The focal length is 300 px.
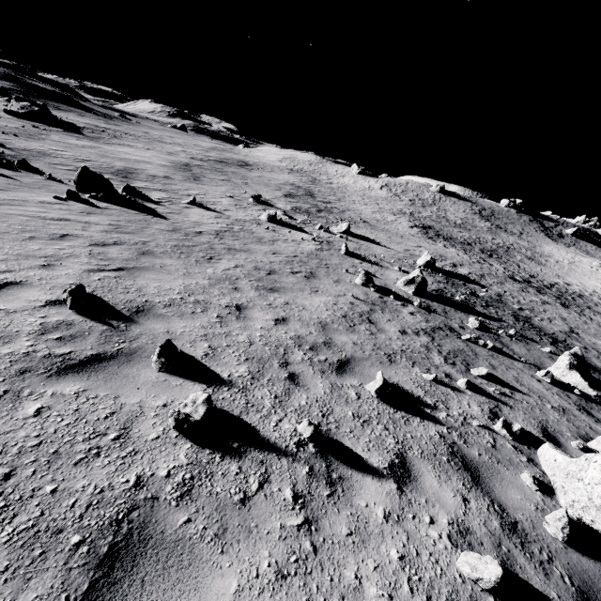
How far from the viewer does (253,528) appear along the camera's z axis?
2537mm

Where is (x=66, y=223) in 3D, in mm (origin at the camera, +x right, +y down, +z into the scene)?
(-7620, -2489, 9773)

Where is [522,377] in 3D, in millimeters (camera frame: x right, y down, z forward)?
(6398, 2232, 8656)

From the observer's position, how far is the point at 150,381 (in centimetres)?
389

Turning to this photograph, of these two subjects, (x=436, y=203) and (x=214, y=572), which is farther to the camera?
(x=436, y=203)

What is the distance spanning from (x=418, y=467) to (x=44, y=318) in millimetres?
5710

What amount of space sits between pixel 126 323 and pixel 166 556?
379cm

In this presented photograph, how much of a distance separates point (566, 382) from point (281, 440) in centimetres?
1058

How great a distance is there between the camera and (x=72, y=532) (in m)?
2.15

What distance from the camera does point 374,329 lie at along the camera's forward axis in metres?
8.58

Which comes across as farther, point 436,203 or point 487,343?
point 436,203

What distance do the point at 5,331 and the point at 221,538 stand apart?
3.97 meters

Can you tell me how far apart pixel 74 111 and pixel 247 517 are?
93.1 meters

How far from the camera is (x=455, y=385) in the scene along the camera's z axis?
6602 mm

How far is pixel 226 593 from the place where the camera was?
2076mm

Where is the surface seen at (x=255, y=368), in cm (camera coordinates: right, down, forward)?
(-73, 111, 490)

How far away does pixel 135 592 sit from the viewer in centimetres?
195

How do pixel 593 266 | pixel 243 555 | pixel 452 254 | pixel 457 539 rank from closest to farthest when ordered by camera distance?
pixel 243 555
pixel 457 539
pixel 452 254
pixel 593 266

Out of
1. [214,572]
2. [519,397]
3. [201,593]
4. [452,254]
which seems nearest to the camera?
[201,593]

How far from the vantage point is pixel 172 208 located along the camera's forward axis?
57.8 feet

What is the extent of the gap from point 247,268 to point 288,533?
28.5ft

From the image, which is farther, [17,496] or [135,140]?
[135,140]

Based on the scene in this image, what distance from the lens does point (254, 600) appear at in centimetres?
209
